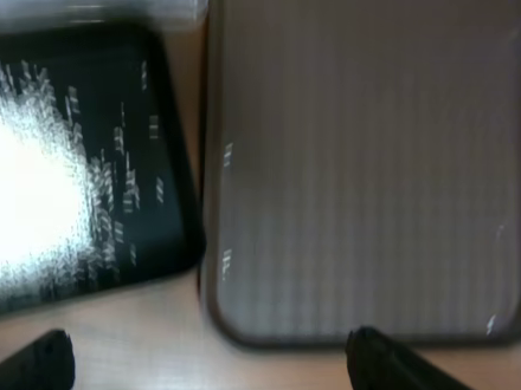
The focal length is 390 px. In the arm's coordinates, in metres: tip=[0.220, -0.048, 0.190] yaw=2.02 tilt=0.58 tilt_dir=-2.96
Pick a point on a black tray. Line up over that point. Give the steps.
Black tray: at (103, 59)
Where the gripper would land: (161, 282)
Gap right in the picture ≈ -0.048 m
Gap up in the picture ≈ 0.165 m
Picture right, in the arm's axes = (cos(yaw), sin(yaw)) = (cos(2.02), sin(2.02)) = (-0.434, 0.901)
Picture up, in the arm's axes = (-sin(yaw), cos(yaw)) = (-0.901, -0.434)
Move = gap right · picture right + gap up · picture up = -0.048 · (-0.434, 0.901) + 0.165 · (-0.901, -0.434) = (-0.128, -0.115) m
New position = tip + move = (0.220, -0.048) + (-0.128, -0.115) = (0.092, -0.163) m
Distance to move = √((-0.128)² + (-0.115)²) = 0.172 m
Lined up before the move (within 0.02 m)? 0.172 ≥ 0.02, so no
